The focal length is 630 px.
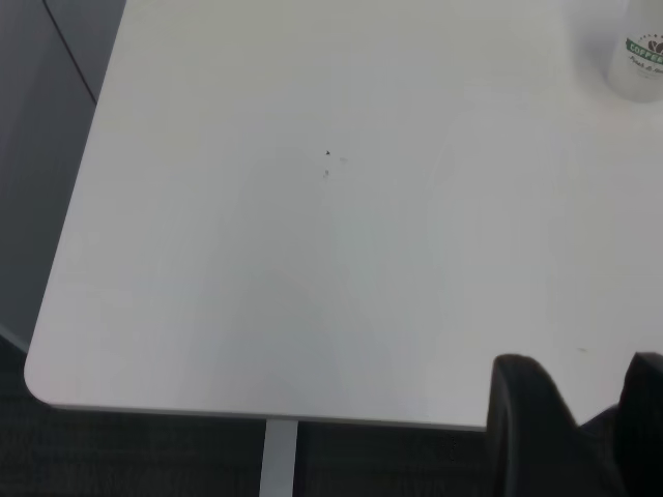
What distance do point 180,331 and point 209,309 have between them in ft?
0.091

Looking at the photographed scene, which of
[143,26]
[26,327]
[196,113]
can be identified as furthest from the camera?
[26,327]

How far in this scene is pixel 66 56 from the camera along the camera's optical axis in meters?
1.018

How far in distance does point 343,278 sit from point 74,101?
747mm

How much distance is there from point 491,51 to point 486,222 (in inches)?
7.55

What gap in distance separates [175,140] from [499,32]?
33.1 centimetres

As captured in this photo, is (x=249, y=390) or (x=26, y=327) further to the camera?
(x=26, y=327)

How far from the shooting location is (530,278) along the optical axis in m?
0.511

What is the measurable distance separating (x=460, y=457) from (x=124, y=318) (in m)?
0.845

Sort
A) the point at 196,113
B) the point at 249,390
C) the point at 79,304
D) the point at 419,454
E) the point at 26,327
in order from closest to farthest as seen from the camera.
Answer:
the point at 249,390
the point at 79,304
the point at 196,113
the point at 26,327
the point at 419,454

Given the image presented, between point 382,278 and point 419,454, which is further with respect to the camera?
point 419,454

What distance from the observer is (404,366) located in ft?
1.568

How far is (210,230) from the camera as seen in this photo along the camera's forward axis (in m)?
0.530

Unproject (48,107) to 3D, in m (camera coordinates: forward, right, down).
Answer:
(0.980, -0.444, -0.228)

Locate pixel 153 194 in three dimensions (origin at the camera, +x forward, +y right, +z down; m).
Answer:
(0.547, -0.158, -0.053)

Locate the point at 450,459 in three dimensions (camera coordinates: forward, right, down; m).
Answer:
(1.170, 0.204, 0.373)

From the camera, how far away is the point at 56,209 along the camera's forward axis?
1.034 m

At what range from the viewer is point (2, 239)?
0.903m

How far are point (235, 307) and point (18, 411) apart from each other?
36.13 inches

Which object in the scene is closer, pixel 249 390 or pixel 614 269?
pixel 249 390

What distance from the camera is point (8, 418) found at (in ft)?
3.949

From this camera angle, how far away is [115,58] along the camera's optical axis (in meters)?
0.614

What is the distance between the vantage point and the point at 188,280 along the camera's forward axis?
510mm
